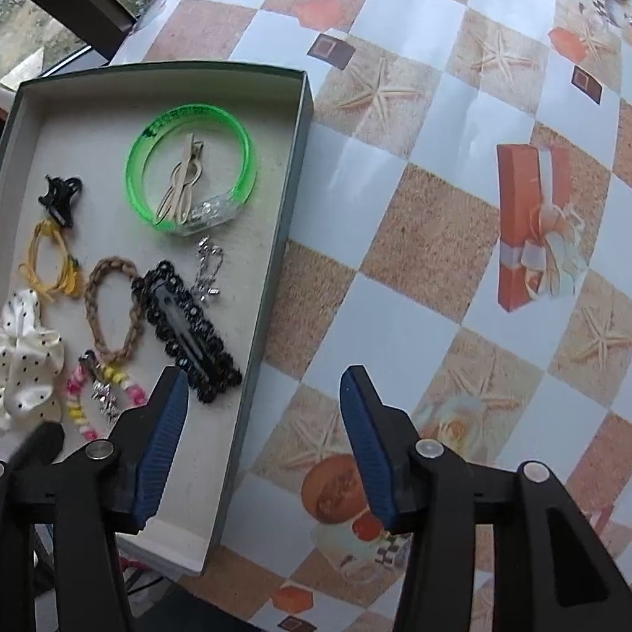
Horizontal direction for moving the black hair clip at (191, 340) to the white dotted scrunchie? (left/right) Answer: left
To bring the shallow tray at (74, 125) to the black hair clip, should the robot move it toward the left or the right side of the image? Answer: right
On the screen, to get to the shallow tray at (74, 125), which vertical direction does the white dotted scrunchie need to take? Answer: up
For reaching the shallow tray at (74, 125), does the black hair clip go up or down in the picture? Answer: up
